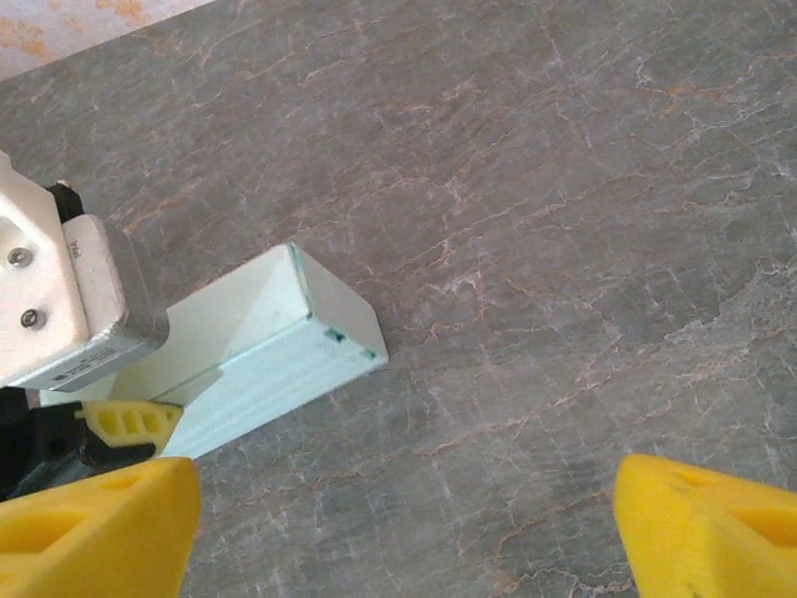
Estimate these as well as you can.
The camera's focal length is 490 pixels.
[INFO] vertical aim offset for the off-white block near x=57, y=299, gripper frame: Up: 1.3 centimeters.
[INFO] the off-white block near x=57, y=299 horizontal side vs hand: Left.
[INFO] the off-white block near x=57, y=299 z distance from camera: 13.3 centimeters.
